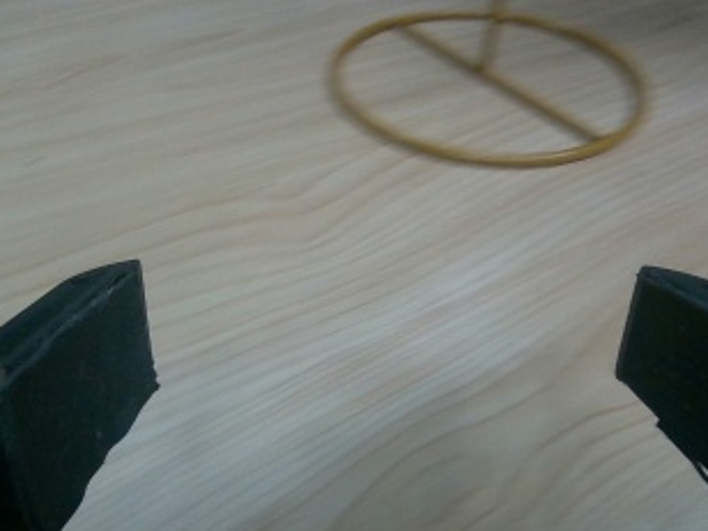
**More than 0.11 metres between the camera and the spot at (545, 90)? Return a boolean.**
True

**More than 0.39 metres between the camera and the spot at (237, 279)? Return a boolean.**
False

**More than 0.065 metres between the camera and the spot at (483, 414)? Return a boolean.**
True

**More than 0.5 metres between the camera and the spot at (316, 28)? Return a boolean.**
False

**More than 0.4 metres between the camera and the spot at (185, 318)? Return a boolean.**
False

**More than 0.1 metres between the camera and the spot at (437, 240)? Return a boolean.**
True

